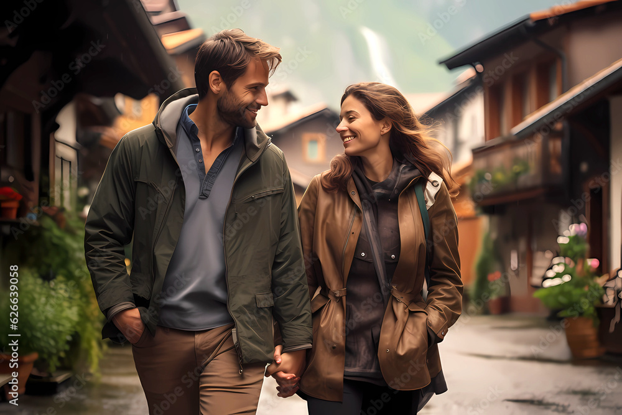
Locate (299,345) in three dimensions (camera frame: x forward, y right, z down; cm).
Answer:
(249, -5, 59)

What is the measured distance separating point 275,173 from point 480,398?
5638 millimetres

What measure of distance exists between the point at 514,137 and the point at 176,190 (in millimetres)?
8045

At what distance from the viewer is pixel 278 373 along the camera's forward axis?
2.53 meters

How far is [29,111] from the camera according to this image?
6.81 m

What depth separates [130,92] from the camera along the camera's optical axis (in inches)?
322

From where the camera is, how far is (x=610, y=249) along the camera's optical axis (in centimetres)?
796

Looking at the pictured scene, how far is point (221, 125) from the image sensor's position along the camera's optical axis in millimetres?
2486

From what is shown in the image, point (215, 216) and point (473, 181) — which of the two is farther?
point (473, 181)

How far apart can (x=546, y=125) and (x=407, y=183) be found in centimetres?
705

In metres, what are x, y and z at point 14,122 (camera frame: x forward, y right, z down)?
(6.58, -3.37, -0.97)

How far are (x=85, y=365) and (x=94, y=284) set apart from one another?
5.12 meters

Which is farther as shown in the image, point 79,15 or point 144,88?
point 144,88

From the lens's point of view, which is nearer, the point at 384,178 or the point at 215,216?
the point at 215,216

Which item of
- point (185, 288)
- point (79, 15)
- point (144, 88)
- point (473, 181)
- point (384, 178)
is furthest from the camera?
point (473, 181)

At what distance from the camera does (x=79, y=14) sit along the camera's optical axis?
19.1ft

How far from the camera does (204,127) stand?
2.50m

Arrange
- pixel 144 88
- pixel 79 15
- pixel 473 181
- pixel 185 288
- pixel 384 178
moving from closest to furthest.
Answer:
pixel 185 288, pixel 384 178, pixel 79 15, pixel 144 88, pixel 473 181

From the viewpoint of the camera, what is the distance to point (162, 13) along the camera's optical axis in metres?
9.95

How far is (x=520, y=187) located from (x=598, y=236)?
1.44 meters

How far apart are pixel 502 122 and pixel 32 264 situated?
7.45m

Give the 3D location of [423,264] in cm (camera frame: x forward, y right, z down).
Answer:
(271, 53, 27)

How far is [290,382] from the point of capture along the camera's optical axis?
101 inches
